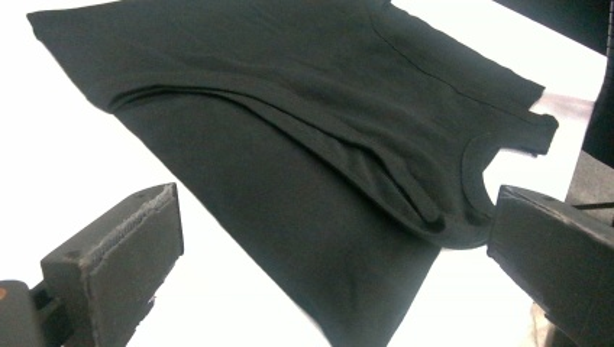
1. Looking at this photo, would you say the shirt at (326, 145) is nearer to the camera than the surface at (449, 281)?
No.
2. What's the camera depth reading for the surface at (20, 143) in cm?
17.4 cm.
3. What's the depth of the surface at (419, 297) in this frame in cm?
17.2 cm.
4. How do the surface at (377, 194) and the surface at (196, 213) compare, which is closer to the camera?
The surface at (196, 213).
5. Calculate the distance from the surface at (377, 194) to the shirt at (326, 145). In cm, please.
4.9 cm.
